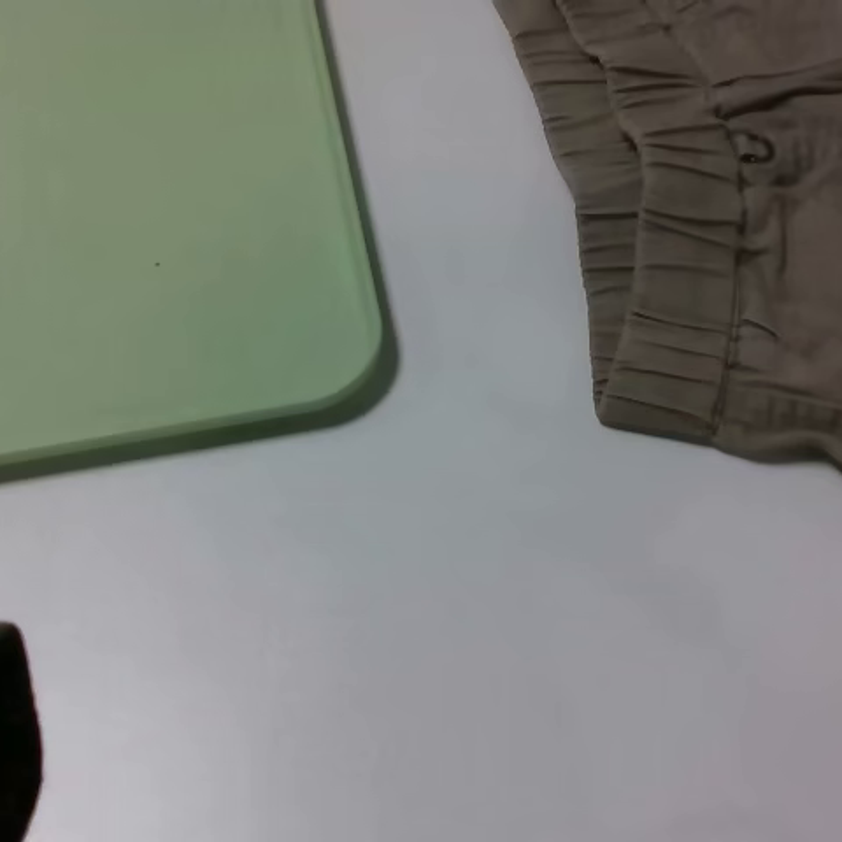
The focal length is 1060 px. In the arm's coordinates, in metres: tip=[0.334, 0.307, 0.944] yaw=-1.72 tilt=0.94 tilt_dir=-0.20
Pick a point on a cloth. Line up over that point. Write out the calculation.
Cloth: at (769, 158)
Going straight down, the gripper lands: below the picture
Offset right in the picture ≈ 0.151 m
Offset up in the picture ≈ 0.281 m
Picture right, in the arm's axes = (cos(yaw), sin(yaw)) = (cos(-1.72), sin(-1.72)) = (-0.149, -0.989)
Picture up, in the arm's axes = (-sin(yaw), cos(yaw)) = (0.989, -0.149)
Move = offset right × picture right + offset up × picture up = 0.151 × (-0.149, -0.989) + 0.281 × (0.989, -0.149) = (0.255, -0.191) m
Goal = tip + move = (0.334, 0.307) + (0.255, -0.191) = (0.589, 0.116) m
Distance to move = √(0.255² + (-0.191)²) = 0.319 m
Lined up before the move (within 0.02 m)? 0.319 ≥ 0.02, so no
